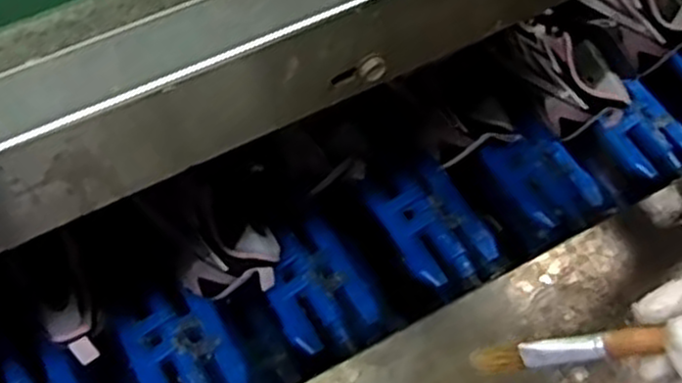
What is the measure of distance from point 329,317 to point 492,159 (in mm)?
256

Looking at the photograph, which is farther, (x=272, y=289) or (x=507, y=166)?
(x=507, y=166)

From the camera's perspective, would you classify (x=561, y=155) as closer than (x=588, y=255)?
No

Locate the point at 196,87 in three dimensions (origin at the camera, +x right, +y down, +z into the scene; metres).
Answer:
(-0.074, -0.053, 0.397)

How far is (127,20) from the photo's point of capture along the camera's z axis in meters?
0.374

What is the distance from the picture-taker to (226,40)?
0.366 metres

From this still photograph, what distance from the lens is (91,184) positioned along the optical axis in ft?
1.261

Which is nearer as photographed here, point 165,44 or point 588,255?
point 165,44

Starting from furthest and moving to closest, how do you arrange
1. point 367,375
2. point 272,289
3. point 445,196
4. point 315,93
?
point 445,196 → point 272,289 → point 367,375 → point 315,93

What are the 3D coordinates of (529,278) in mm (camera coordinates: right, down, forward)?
(181, 84, 729)

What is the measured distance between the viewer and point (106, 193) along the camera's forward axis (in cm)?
39.6

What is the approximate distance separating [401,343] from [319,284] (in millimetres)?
108

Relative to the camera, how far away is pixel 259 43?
14.49 inches

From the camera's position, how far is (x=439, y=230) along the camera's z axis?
2.580 ft

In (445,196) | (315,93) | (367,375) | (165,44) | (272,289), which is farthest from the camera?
(445,196)

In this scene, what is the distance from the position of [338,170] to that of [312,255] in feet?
0.303

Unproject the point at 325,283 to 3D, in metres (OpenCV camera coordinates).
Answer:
(-0.015, 0.091, 0.754)

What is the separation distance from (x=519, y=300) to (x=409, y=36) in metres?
0.371

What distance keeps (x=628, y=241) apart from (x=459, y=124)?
20.8 centimetres

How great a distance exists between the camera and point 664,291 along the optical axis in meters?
0.327

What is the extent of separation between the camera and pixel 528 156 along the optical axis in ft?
2.765

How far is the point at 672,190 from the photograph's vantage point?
0.788 meters

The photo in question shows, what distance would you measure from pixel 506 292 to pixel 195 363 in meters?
0.298
